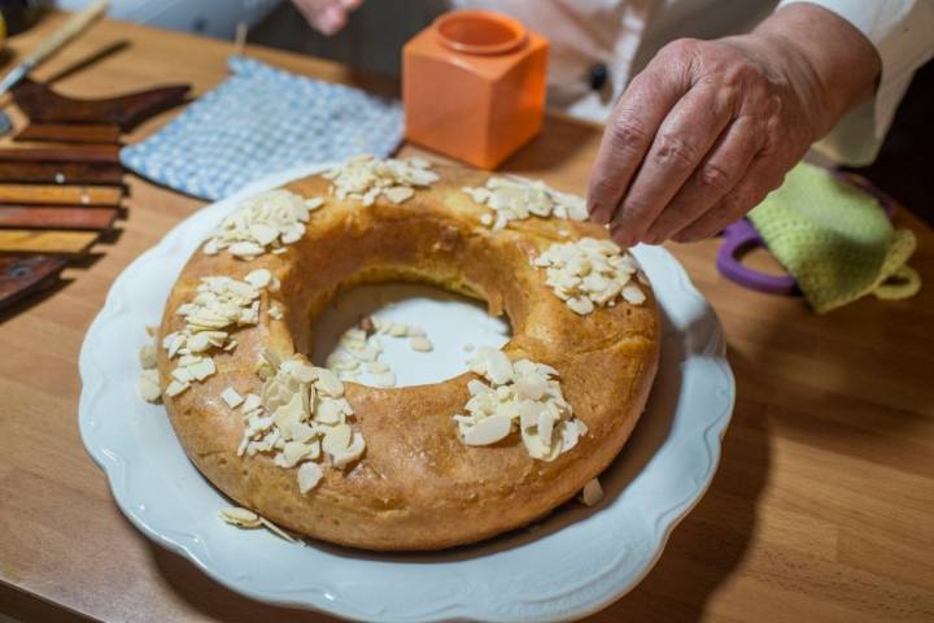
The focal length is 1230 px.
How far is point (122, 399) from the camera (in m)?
0.587
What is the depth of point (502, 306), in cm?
65.7
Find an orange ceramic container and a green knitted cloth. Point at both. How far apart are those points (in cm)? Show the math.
Orange ceramic container: at (474, 86), depth: about 75.6 cm
Green knitted cloth: at (834, 240), depth: about 71.8 cm
Gap across the image: about 23.1 cm
Depth gap = 75.6 - 71.8 = 3.8 cm
Straight-line distance = sqrt(gap across the image^2 + depth gap^2) = sqrt(23.1^2 + 3.8^2) = 23.4 cm
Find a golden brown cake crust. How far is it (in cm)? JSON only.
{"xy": [419, 419], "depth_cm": 56.3}
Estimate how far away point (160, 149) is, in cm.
77.7
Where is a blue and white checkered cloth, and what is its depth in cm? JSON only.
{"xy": [263, 130], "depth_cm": 80.9}
